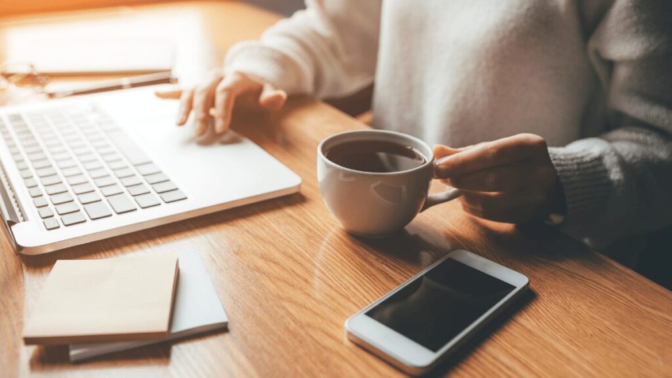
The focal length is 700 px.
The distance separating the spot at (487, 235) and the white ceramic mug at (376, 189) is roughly 0.108 metres.
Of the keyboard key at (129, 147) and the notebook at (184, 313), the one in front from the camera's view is the notebook.
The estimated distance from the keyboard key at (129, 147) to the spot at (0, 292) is 0.202 metres.
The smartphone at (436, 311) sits 0.421 metres from the camera.
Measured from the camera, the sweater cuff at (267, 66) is 0.781 metres away.
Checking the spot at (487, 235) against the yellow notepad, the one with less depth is the yellow notepad.
